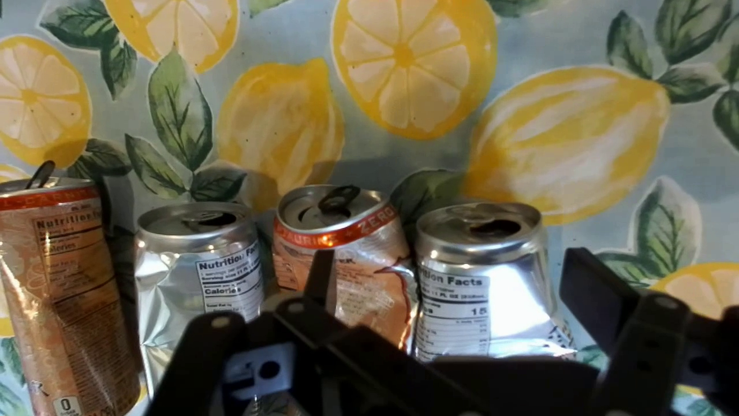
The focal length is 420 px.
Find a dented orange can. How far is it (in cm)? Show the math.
Location: (369, 282)
Edges: (276, 214), (416, 284)
Size in the image = sqrt((416 - 276)^2 + (284 - 214)^2) = 157 px
Actual size ≈ 7.0 cm
Distance = focal length * actual size / size in the image = 420 * 7.0 / 157 = 18.7 cm
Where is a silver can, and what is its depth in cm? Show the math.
Location: (502, 289)
Edges: (419, 281), (548, 278)
Size in the image = sqrt((548 - 419)^2 + (281 - 278)^2) = 129 px
Actual size ≈ 5.5 cm
Distance = focal length * actual size / size in the image = 420 * 5.5 / 129 = 17.9 cm
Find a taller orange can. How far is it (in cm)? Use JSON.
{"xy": [63, 289], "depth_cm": 23.1}
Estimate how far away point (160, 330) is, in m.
0.22
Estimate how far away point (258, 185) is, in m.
0.24
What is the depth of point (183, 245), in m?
0.20
